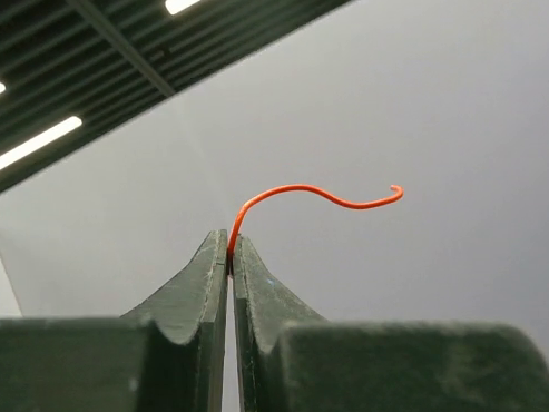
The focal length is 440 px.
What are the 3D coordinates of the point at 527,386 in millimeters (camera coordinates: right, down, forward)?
(18, 13, 33)

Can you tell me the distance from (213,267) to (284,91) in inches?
23.18

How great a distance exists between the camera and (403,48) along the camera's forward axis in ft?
2.132

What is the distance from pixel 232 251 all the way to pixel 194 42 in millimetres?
2660

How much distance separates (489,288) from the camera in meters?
0.626

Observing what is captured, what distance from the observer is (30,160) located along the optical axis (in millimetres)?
2945

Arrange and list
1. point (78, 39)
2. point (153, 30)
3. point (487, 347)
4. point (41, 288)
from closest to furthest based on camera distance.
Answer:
point (487, 347) < point (41, 288) < point (78, 39) < point (153, 30)

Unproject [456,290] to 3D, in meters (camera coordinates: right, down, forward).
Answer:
(0.249, 0.115, 0.629)

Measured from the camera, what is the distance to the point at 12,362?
30mm

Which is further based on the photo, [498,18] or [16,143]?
[16,143]

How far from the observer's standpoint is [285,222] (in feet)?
2.142

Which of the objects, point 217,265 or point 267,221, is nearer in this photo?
point 217,265

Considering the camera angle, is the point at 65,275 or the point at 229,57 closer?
the point at 65,275

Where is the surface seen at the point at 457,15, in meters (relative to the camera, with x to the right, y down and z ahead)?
(0.265, -0.278, 0.646)

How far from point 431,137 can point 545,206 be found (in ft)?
0.575

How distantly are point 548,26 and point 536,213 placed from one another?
0.867ft

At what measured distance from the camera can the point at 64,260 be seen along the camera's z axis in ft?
2.241

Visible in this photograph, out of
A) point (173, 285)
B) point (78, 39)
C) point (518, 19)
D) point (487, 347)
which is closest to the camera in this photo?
point (487, 347)

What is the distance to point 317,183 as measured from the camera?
65.2 centimetres

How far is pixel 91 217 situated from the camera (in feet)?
2.237

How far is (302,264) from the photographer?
2.126 ft

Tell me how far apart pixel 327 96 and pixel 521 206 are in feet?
1.009

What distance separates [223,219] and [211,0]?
197.3cm
